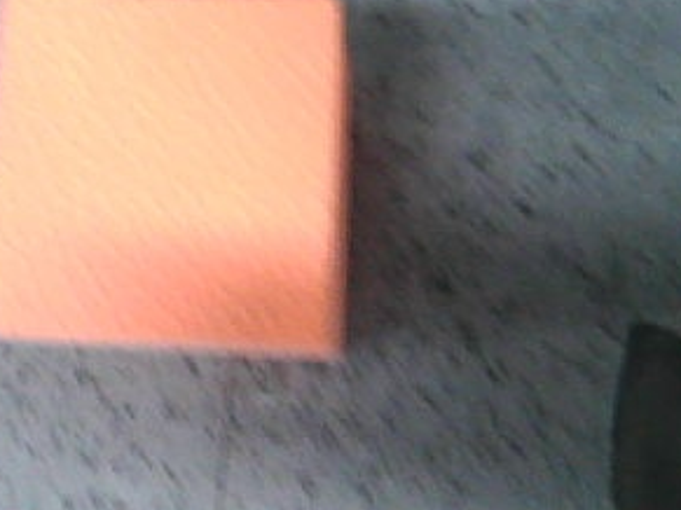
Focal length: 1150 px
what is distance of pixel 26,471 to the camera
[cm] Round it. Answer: around 25 cm
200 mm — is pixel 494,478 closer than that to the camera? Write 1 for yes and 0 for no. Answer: 0
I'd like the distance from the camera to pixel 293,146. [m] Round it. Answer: around 0.19 m
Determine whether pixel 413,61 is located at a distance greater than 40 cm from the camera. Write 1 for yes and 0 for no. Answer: 0
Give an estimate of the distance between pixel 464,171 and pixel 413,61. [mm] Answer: around 27 mm
